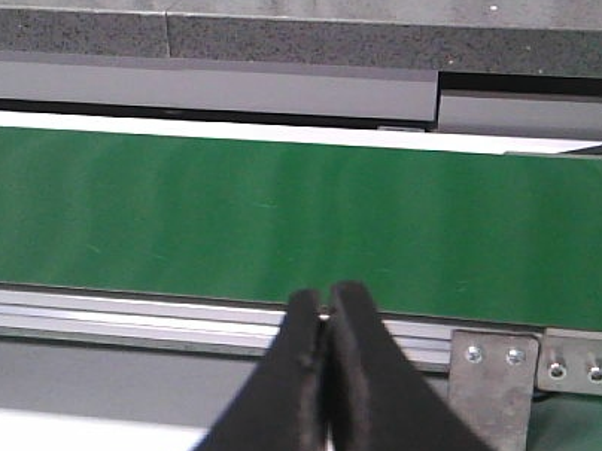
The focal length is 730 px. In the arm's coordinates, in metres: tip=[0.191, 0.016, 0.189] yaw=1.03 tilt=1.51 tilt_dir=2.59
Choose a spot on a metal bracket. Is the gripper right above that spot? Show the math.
Metal bracket: pixel (492, 362)
Spot straight below the gripper: below the picture
Gap right in the picture ≈ 0.069 m
Gap up in the picture ≈ 0.141 m
Picture right, in the arm's axes = (cos(yaw), sin(yaw)) = (cos(1.03), sin(1.03)) = (0.515, 0.857)
Picture up, in the arm's axes = (-sin(yaw), cos(yaw)) = (-0.857, 0.515)
Move = gap right × picture right + gap up × picture up = 0.069 × (0.515, 0.857) + 0.141 × (-0.857, 0.515) = (-0.085, 0.132) m
Goal = tip + move = (0.191, 0.016) + (-0.085, 0.132) = (0.106, 0.148) m
Distance to move = √((-0.085)² + 0.132²) = 0.157 m
Lined up (within 0.02 m)? 0.157 ≥ 0.02, so no
